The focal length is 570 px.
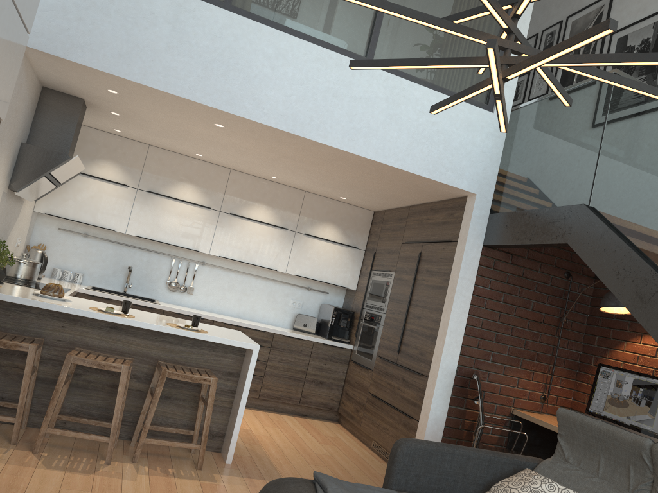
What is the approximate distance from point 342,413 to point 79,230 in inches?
132

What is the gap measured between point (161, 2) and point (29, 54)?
0.93 meters

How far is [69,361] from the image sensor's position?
3.44 meters

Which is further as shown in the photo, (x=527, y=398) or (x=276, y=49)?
(x=527, y=398)

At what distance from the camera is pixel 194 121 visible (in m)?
4.48

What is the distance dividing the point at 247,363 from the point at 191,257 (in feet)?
7.98

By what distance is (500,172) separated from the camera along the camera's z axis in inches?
189

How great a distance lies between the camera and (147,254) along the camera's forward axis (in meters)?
6.12

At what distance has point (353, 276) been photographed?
6551mm

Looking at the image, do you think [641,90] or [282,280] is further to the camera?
[282,280]

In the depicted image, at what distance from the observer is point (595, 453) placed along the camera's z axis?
9.95ft

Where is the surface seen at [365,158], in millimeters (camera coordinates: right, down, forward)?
(279, -680, 4384)

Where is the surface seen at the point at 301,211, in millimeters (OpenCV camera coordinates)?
(-305, -391, 6360)

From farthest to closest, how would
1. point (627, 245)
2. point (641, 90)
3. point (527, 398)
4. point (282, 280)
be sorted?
point (282, 280) → point (527, 398) → point (627, 245) → point (641, 90)

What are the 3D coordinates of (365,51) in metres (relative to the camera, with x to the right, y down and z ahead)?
(0.28, -1.52, 4.42)

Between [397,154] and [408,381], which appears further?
[408,381]

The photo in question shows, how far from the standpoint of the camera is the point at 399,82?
4462 millimetres

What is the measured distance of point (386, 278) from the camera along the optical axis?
5.89m

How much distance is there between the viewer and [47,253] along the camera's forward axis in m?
5.81

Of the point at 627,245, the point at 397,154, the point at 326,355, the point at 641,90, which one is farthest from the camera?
the point at 326,355

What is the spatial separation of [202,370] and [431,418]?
1.85 m

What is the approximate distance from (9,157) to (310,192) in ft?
10.2

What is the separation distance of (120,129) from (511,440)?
4.51 m
